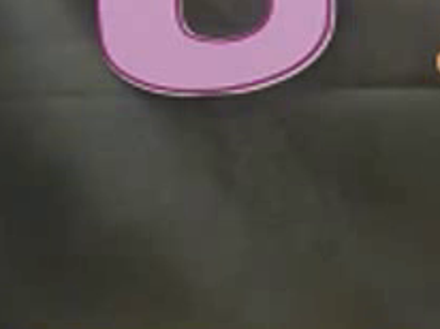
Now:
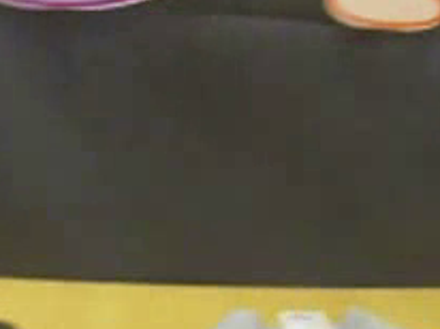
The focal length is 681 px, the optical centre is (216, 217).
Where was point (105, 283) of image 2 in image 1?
out of view
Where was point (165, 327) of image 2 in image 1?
out of view
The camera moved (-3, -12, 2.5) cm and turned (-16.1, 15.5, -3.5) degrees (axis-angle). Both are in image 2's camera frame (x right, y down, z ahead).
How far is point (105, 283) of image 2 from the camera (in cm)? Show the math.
Match in image 1: out of view, so can't triangulate
Depth ≈ 65.7 cm
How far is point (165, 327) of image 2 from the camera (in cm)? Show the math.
Match in image 1: out of view, so can't triangulate
Depth ≈ 57.4 cm
